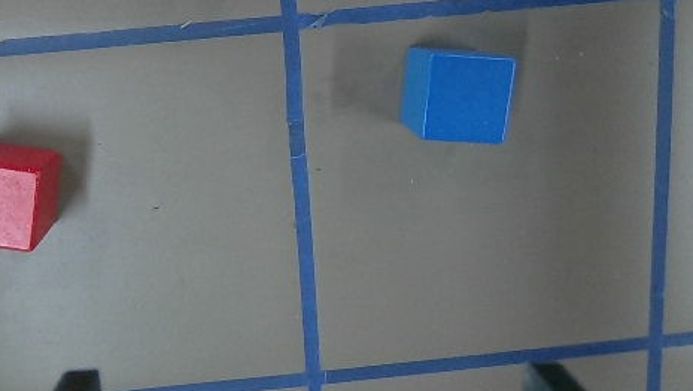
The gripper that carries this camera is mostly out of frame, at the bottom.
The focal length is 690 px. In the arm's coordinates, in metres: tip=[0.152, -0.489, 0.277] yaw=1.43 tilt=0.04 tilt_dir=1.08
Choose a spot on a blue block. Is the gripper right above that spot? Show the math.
Blue block: at (456, 93)
Spot straight below the gripper: (258, 167)
Offset right in the picture ~ 0.109 m
Offset up in the picture ~ 0.048 m
Picture right, in the arm's axes = (cos(yaw), sin(yaw)) = (cos(1.43), sin(1.43)) = (0.140, 0.990)
Picture up, in the arm's axes = (-sin(yaw), cos(yaw)) = (-0.990, 0.140)
Move = offset right * picture right + offset up * picture up = 0.109 * (0.140, 0.990) + 0.048 * (-0.990, 0.140) = (-0.032, 0.115) m
Target = tip + move = (0.152, -0.489) + (-0.032, 0.115) = (0.120, -0.374) m
Distance to move = sqrt((-0.032)**2 + 0.115**2) = 0.119 m
Lined up (within 0.02 m)? 0.119 >= 0.02, so no
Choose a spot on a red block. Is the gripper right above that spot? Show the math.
Red block: at (3, 199)
Spot straight below the gripper: (258, 167)
Offset right in the picture ~ -0.143 m
Offset up in the picture ~ -0.004 m
Picture right, in the arm's axes = (cos(yaw), sin(yaw)) = (cos(1.43), sin(1.43)) = (0.140, 0.990)
Picture up, in the arm's axes = (-sin(yaw), cos(yaw)) = (-0.990, 0.140)
Move = offset right * picture right + offset up * picture up = -0.143 * (0.140, 0.990) + (-0.004) * (-0.990, 0.140) = (-0.016, -0.142) m
Target = tip + move = (0.152, -0.489) + (-0.016, -0.142) = (0.136, -0.631) m
Distance to move = sqrt((-0.016)**2 + (-0.142)**2) = 0.143 m
Lined up (within 0.02 m)? 0.143 >= 0.02, so no
